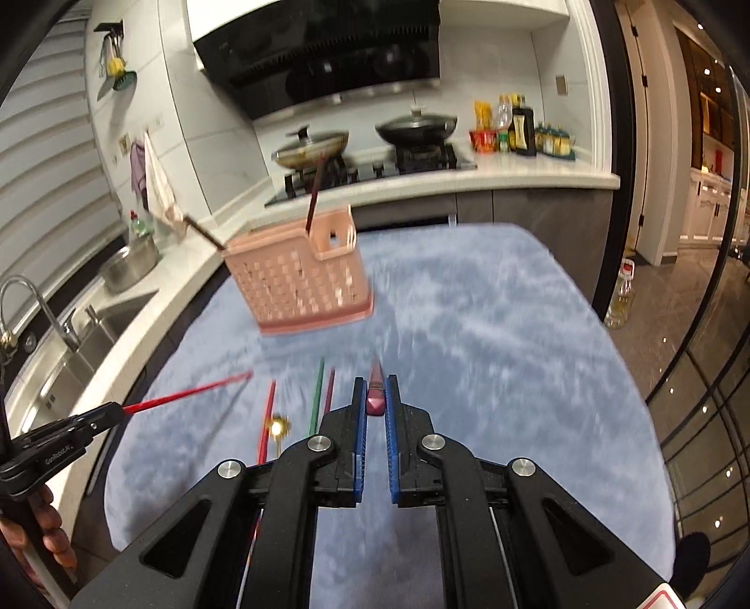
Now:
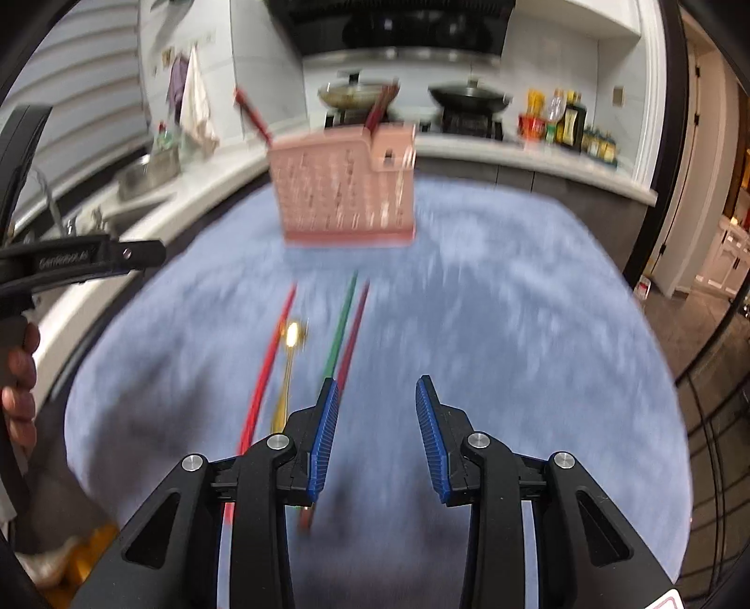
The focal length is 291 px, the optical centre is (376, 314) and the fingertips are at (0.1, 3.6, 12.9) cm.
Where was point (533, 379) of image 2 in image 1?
[482, 435]
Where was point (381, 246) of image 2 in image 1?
[343, 322]
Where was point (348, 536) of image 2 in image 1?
[339, 581]
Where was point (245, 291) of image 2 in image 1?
[234, 388]
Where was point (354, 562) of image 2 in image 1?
[345, 599]
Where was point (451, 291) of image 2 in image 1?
[406, 360]
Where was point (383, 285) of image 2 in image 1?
[346, 367]
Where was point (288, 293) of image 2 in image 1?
[269, 388]
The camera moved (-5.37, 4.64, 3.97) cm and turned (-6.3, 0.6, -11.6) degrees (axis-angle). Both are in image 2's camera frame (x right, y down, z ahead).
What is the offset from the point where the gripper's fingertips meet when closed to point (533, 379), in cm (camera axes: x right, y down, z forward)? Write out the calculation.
Match in image 1: (482, 435)
Lens distortion: too large to triangulate
Depth ≈ 20.7 cm
Right of the camera ≈ 12.7 cm
Down from the camera ≈ 5.2 cm
Offset = (right, down, depth) - fingertips = (12.7, 5.2, 20.7) - (0.1, 3.6, 12.9) = (12.6, 1.6, 7.8) cm
Between the fingers? no
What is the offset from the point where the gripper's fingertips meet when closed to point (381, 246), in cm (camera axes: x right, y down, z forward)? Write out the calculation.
Match in image 1: (343, 322)
Lens distortion: small
Corrected for the turn = (343, 322) rotated by (6.3, -0.6, 11.6) degrees = (342, 283)
Shift in x = 342 - 381 = -39 px
Pixels from centre = 342 - 376 = -34 px
Depth = (focal length · move right - pixels from centre · move ahead) / shift = (291 · (-5.37) - (-34) · 3.97) / (-39) = (-1562.67 - (-134.98)) / (-39) = -1427.69 / (-39) = 36.6 cm
Right of the camera ≈ 0.6 cm
Down from the camera ≈ -8.7 cm
Offset = (right, down, depth) - fingertips = (0.6, -8.7, 36.6) - (0.1, 3.6, 12.9) = (0.5, -12.3, 23.7) cm
Between the fingers? no
